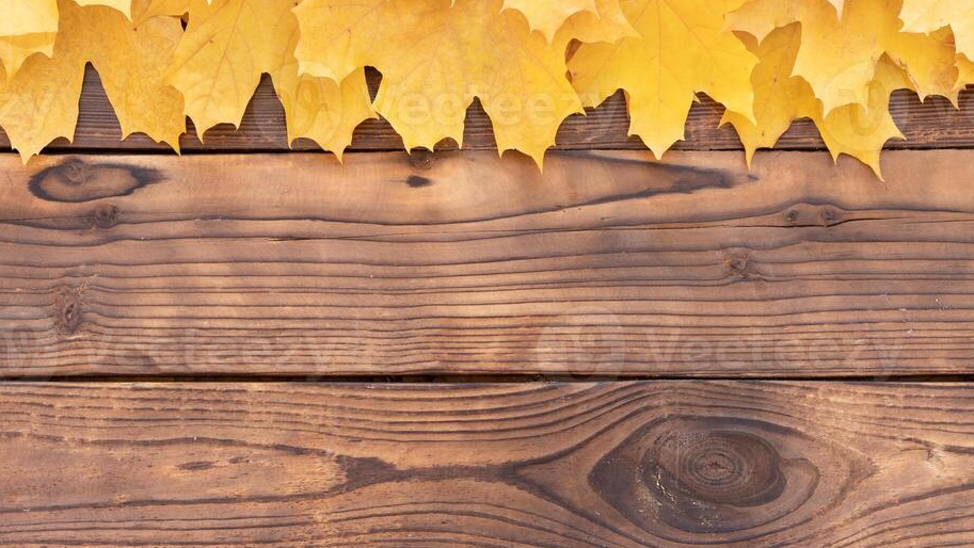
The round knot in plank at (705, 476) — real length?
3.9 inches
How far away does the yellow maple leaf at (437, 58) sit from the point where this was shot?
22.4 inches
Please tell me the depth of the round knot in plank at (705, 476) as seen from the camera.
23.0 inches
